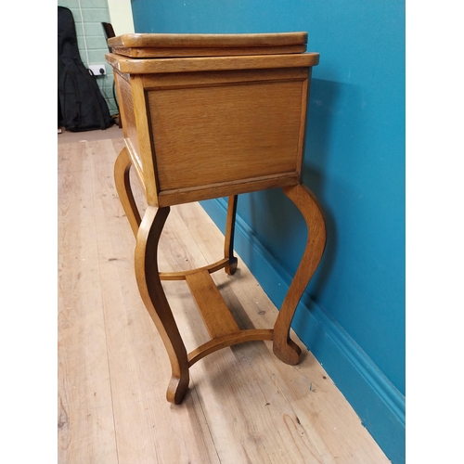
How far does the scrolled foot seen at (177, 389) extend at its longest in millimetres? Digits only.
83
How far away does the scrolled foot seen at (177, 389) sit from the point where this was shot in millimetres? Digits only.
1346
Please, the length of the cabriole leg seen at (160, 299) in millimetres? Digits only.
424
Do you know how wide the cabriole leg seen at (160, 299) is in millimetres? Digits only.
45
Distance of the wood grain panel seen at (225, 133) relative to the oak sewing table seen at (212, 155) in millimetres? Digits only.
50
63 millimetres wide hole, the scrolled foot seen at (177, 389) pass or not
yes
